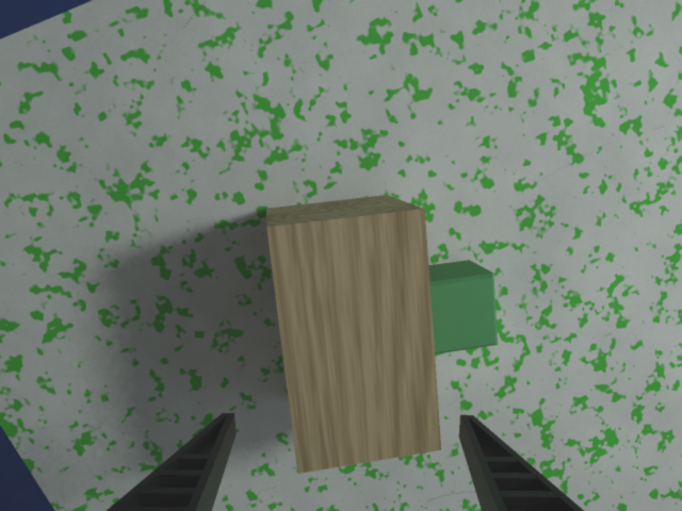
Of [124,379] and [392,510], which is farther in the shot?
[392,510]

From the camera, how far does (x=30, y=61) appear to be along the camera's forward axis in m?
0.221

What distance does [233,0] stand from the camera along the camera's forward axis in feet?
0.743

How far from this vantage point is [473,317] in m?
0.232

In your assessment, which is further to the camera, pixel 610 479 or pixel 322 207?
pixel 610 479

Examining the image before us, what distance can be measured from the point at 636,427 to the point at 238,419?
0.663 feet

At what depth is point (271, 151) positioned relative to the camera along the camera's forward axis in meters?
0.239

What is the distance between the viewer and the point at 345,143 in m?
0.243

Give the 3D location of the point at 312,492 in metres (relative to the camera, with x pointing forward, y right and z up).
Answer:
(0.271, -0.014, -0.115)

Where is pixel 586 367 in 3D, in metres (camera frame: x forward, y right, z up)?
(0.279, 0.122, -0.056)

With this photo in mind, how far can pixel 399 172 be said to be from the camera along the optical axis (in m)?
0.248

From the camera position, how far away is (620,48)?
0.824ft

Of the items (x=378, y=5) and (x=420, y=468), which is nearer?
(x=378, y=5)

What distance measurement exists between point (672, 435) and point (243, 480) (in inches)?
8.70

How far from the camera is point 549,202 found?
0.853ft

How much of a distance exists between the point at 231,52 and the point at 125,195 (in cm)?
7.4

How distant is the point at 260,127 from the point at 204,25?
0.150ft
